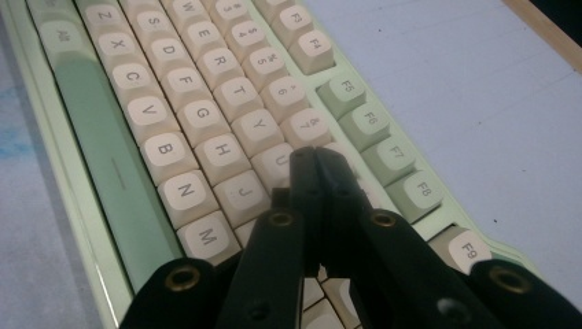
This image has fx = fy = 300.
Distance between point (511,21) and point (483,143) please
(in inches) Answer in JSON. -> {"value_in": 6.7}
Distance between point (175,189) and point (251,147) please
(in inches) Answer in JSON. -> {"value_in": 1.3}
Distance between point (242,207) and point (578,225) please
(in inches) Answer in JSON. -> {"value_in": 8.4}
